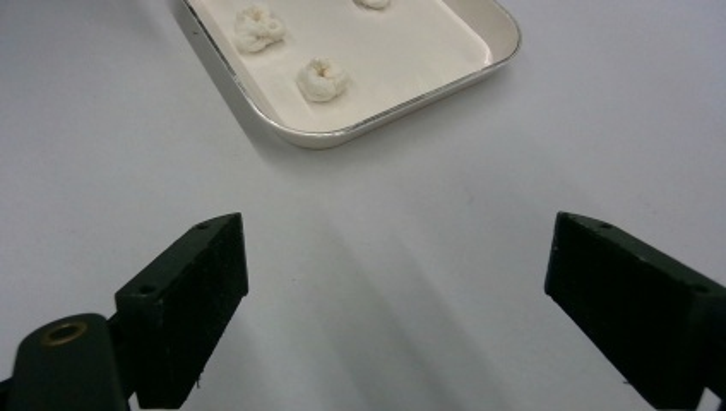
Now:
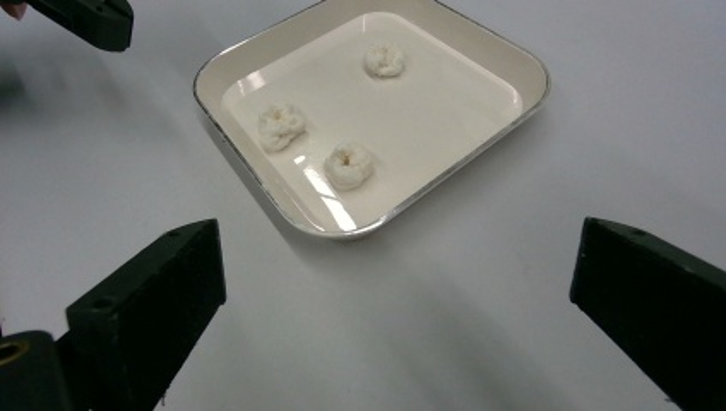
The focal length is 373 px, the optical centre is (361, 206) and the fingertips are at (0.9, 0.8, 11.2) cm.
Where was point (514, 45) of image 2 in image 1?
[494, 1]
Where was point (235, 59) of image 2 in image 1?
out of view
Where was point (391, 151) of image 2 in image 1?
[363, 75]
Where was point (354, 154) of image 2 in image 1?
[330, 68]
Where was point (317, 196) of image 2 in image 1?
[286, 100]
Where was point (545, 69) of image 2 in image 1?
[518, 29]
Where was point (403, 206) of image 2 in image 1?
[369, 121]
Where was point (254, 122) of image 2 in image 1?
[230, 20]
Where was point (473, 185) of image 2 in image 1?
[435, 121]
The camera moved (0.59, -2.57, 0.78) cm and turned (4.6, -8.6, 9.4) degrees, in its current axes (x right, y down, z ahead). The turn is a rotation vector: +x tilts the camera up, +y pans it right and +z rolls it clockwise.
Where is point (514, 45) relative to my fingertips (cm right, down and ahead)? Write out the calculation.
Same point in image 1: (494, 1)
Lens distortion: small
Without the rotation = (494, 1) rotated by (-4.6, 8.6, -9.4) degrees = (519, 4)
Disparity in y = 4 - 45 = -41 px
Pixels from centre = 4 - 206 = -202 px
Depth = (focal length × move down - pixels from centre × move ahead) / disparity = (373 × (-2.57) - (-202) × 0.78) / (-41) = (-958.61 - (-157.56)) / (-41) = -801.05 / (-41) = 19.5 cm
Right of the camera = (x - centre x) × depth / focal length = (514 - 361) × 19.5 / 373 = 8.0 cm
Down from the camera = (y - centre y) × depth / focal length = (45 - 206) × 19.5 / 373 = -8.4 cm
Offset = (right, down, depth) - fingertips = (8.0, -8.4, 19.5) - (0.9, 0.8, 11.2) = (7.1, -9.2, 8.3) cm
Between the fingers? no
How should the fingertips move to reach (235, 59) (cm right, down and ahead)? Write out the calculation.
Same point in image 1: out of view, so can't triangulate
Depth by eye ≈ 21.9 cm
Right of the camera = (x - centre x) × depth / focal length = (235 - 361) × 21.9 / 373 = -7.4 cm
Down from the camera = (y - centre y) × depth / focal length = (59 - 206) × 21.9 / 373 = -8.6 cm
Offset = (right, down, depth) - fingertips = (-7.4, -8.6, 21.9) - (0.9, 0.8, 11.2) = (-8.3, -9.4, 10.7) cm
Between the fingers? no
